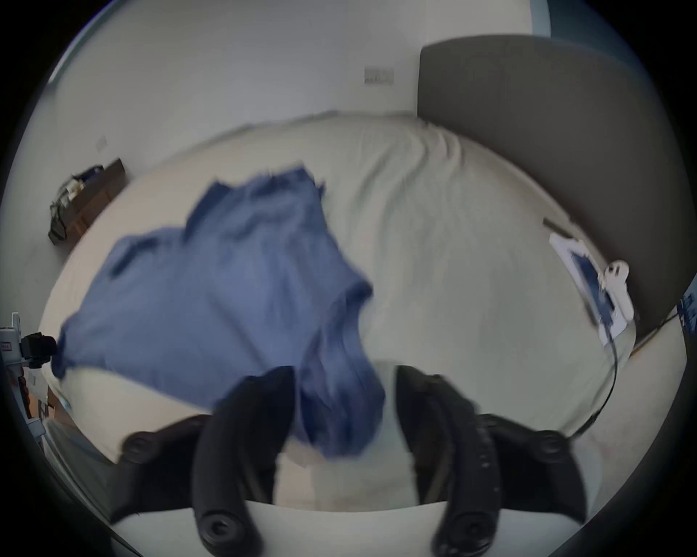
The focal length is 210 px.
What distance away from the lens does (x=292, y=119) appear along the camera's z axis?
73.7 cm

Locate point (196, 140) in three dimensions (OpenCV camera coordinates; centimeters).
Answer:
(-100.9, -91.7, 90.5)

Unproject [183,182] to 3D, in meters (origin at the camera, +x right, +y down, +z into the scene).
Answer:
(-0.435, -0.256, 0.389)

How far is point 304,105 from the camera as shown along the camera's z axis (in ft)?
2.965

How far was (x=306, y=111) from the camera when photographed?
935mm

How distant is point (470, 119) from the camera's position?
55.5 centimetres

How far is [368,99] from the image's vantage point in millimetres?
911

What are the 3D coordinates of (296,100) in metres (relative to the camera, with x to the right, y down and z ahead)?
(-0.302, -1.037, 0.874)

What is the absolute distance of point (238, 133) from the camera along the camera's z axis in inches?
31.96

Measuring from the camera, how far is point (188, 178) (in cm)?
40.3

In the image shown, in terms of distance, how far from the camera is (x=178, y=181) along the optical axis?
406 millimetres

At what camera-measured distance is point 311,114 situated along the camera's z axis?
0.785 m
